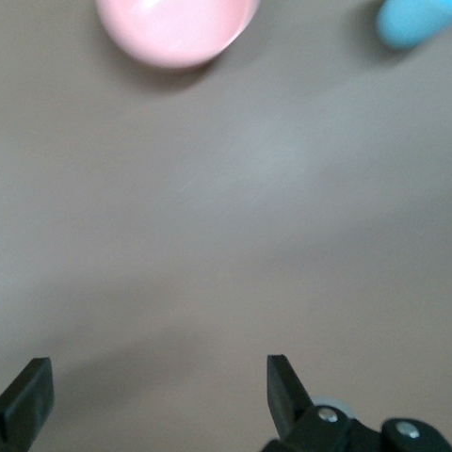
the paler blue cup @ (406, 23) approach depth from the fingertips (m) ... 0.189
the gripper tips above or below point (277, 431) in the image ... above
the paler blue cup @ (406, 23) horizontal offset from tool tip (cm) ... 21.3 to the right
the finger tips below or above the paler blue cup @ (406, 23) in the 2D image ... below
